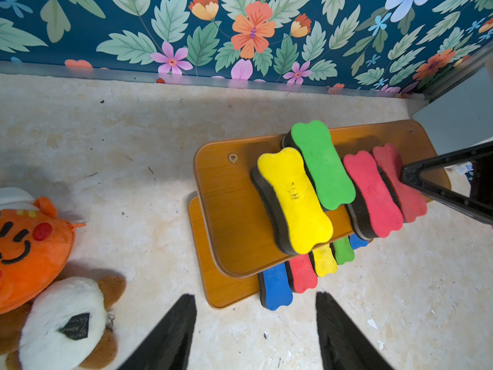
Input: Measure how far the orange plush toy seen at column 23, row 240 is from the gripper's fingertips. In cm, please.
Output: The orange plush toy seen at column 23, row 240 lies roughly 21.6 cm from the fingertips.
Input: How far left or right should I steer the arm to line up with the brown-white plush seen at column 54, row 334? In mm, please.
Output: The lateral move that lines the hand up with the brown-white plush seen at column 54, row 334 is 175 mm left.
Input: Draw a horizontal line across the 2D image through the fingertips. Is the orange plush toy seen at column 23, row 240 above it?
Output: Yes.
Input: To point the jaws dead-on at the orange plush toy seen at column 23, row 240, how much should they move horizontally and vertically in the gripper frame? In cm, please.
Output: Aligning the claw with the orange plush toy seen at column 23, row 240 in the gripper frame takes 20.1 cm left and 2.9 cm down.
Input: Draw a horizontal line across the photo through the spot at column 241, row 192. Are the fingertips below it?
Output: Yes.
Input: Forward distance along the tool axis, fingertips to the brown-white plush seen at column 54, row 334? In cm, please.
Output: The axial distance from the jaws to the brown-white plush seen at column 54, row 334 is 4.1 cm.
